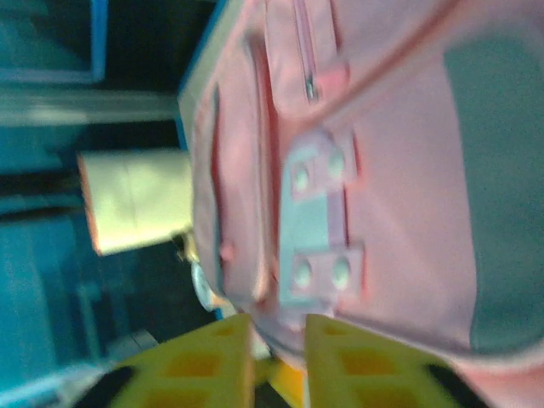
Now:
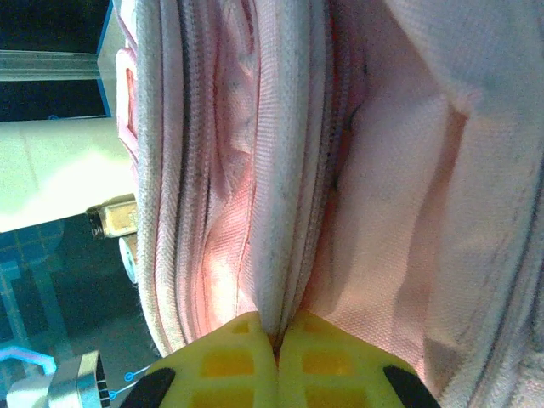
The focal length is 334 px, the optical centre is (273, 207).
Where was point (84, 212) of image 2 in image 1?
[170, 239]
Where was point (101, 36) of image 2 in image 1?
[184, 80]
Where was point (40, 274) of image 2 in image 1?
[116, 297]
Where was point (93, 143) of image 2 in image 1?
[181, 174]
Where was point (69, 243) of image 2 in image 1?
[143, 268]
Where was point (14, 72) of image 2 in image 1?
[109, 113]
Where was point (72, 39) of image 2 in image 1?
[159, 83]
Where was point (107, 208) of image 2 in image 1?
[189, 235]
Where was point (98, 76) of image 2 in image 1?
[178, 113]
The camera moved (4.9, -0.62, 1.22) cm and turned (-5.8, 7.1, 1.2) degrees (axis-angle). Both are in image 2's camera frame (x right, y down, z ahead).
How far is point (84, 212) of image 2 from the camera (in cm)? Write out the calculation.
In image 1: (170, 239)
Lens distortion: small
Corrected for the turn = (170, 239) rotated by (5.8, -7.1, -1.2) degrees = (124, 208)
Parallax in x = 124 - 84 = 40 px
Pixels from centre = 124 - 273 = -149 px
Depth = (focal length × move right - pixels from centre × move ahead) / parallax = (334 × 4.9 - (-149) × 1.22) / 40 = (1636.6 - (-181.78)) / 40 = 1818.38 / 40 = 45.5 cm
